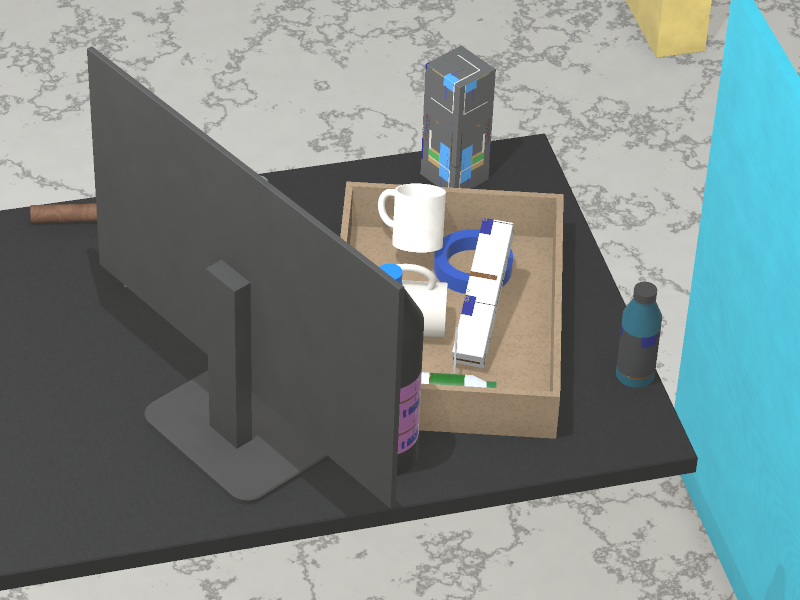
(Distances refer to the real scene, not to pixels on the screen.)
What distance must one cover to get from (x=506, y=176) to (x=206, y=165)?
0.749m

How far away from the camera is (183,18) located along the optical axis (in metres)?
5.328

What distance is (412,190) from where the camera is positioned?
145.31 inches

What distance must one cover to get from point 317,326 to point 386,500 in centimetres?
23.3

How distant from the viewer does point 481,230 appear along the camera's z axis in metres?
3.588

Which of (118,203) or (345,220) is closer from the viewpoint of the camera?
(118,203)

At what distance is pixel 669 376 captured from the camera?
15.138 ft

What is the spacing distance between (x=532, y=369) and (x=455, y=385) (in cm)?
13.5

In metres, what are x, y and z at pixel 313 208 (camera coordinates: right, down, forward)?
(-0.122, -0.129, 3.786)

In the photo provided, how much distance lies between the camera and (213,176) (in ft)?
10.519

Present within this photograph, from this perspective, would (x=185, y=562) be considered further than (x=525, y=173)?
Yes

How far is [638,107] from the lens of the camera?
5.162 m

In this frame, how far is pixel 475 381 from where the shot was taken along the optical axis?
136.78 inches

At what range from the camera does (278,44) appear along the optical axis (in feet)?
17.305

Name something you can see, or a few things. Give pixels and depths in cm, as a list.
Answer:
- mug (415, 216): 363.6 cm

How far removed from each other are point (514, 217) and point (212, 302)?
0.596 metres

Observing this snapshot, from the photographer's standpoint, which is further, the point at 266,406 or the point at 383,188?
the point at 383,188

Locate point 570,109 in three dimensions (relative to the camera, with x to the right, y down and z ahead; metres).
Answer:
(0.326, -0.365, 5.151)
